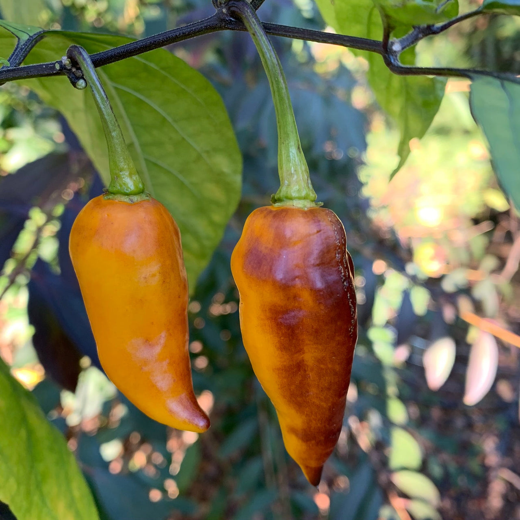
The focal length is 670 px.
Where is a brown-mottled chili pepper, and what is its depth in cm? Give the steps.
Location: (295, 291)
Edges: (244, 3), (313, 484)
Apparent span = √((313 - 244)² + (484 - 3)²) = 486 px
Real span ≈ 9.7 cm
Distance from the camera = focal length · real span / apparent span = 670 · 9.7 / 486 = 13.4 cm
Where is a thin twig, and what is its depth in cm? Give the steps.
Location: (432, 29)
Edges: (398, 42), (479, 11)
Apparent span = √((479 - 398)² + (42 - 11)²) = 87 px
Real span ≈ 1.9 cm
Distance from the camera = focal length · real span / apparent span = 670 · 1.9 / 87 = 14.6 cm
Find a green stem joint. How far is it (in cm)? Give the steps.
Location: (112, 133)
Edges: (78, 45), (134, 201)
Apparent span = √((134 - 78)² + (201 - 45)²) = 166 px
Real span ≈ 3.5 cm
Distance from the camera = focal length · real span / apparent span = 670 · 3.5 / 166 = 14.1 cm
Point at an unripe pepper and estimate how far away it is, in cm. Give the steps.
Location: (135, 282)
Edges: (80, 48), (168, 425)
Apparent span = √((168 - 80)² + (425 - 48)²) = 387 px
Real span ≈ 8.1 cm
Distance from the camera = focal length · real span / apparent span = 670 · 8.1 / 387 = 14.0 cm
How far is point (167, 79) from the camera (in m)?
0.175
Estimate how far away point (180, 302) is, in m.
0.145
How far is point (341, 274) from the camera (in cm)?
13.0
